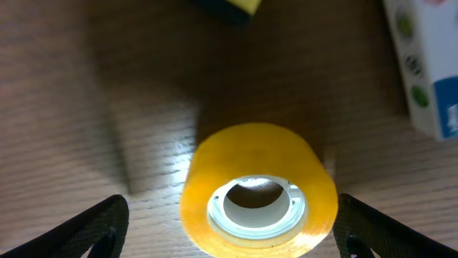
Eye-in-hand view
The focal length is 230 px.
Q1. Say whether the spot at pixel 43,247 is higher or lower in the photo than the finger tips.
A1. Lower.

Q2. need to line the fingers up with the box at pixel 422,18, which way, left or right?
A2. Right.

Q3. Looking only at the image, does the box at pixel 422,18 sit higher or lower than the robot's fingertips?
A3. Higher.

